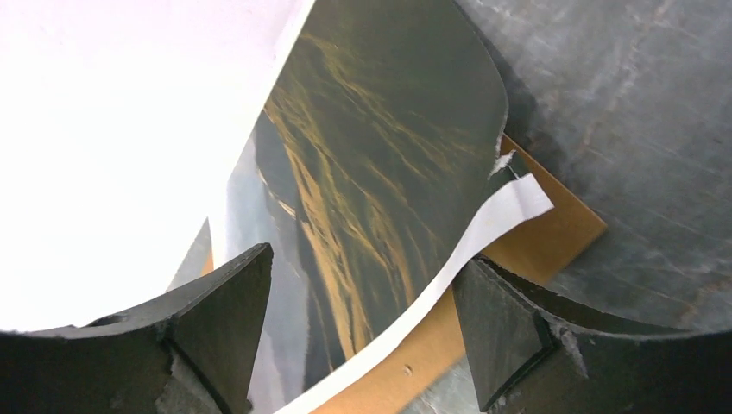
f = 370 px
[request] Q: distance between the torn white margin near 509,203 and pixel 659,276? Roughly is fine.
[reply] Around 5 cm, point to point.
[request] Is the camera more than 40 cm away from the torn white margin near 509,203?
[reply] no
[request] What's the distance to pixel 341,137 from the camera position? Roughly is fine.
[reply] It's 27 cm away.
